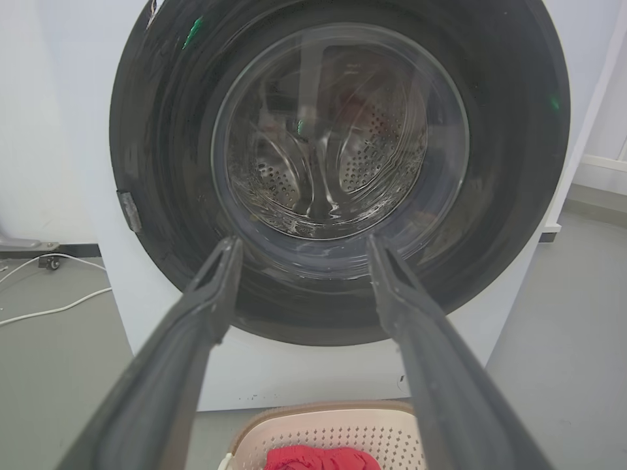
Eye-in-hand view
Let me know the depth of the surface at column 608, row 29.
12.9 inches
Let me know the depth of the surface at column 317, row 245.
18.8 inches
Let me know the depth of the surface at column 485, row 183.
14.9 inches
Let me know the depth of the surface at column 76, row 247.
41.1 inches
